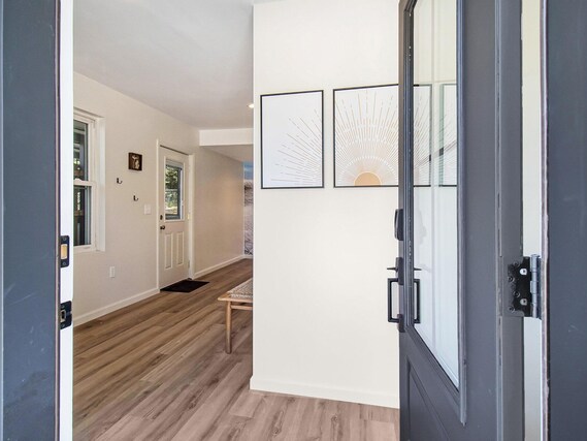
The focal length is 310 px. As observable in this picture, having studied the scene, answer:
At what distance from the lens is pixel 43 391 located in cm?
60

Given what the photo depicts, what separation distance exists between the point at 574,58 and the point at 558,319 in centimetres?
33

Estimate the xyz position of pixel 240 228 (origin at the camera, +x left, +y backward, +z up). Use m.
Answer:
(1.26, -7.46, -0.20)

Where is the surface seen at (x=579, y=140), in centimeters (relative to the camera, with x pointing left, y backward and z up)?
(-36, -40, 10)

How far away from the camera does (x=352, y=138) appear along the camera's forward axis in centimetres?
188

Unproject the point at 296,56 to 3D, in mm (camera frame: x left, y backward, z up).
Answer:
(-19, -1950, 1024)

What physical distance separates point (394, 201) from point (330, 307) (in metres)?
0.75

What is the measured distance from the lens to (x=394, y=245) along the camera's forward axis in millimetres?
1857

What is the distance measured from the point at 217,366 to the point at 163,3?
2.56 meters

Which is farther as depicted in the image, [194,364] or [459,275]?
[194,364]

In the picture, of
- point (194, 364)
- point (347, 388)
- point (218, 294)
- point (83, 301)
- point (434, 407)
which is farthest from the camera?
point (218, 294)

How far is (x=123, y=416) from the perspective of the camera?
174cm

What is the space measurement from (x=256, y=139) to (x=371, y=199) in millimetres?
832

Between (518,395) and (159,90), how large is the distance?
402 centimetres

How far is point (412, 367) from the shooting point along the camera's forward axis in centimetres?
96

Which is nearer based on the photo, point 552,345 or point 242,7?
point 552,345

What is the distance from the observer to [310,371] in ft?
6.47

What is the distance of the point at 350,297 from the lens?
192cm

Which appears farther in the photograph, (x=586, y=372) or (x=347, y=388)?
(x=347, y=388)

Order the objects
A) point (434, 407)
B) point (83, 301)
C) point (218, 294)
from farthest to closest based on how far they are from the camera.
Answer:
point (218, 294) → point (83, 301) → point (434, 407)

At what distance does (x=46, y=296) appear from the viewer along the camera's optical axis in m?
0.60

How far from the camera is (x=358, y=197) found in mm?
1894

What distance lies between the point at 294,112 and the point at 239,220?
222 inches
